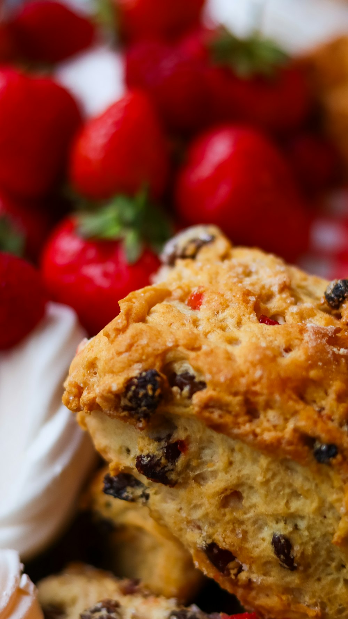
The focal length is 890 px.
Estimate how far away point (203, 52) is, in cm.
26.5
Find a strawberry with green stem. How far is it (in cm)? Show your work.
Location: (103, 257)
Endpoints: (61, 301), (151, 204)
Span in pixels = √((151 − 61)² + (301 − 204)²) = 132 px
True span ≈ 3.3 cm
Distance = focal length × true span ÷ span in pixels = 890 × 3.3 ÷ 132 = 22.2 cm
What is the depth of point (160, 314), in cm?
17.0
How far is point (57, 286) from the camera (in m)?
0.22
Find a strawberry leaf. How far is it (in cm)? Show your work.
Location: (127, 224)
Endpoints: (76, 218), (171, 229)
Span in pixels = √((171 − 76)² + (229 − 218)²) = 96 px
True span ≈ 2.4 cm
Distance = focal length × true span ÷ span in pixels = 890 × 2.4 ÷ 96 = 22.2 cm
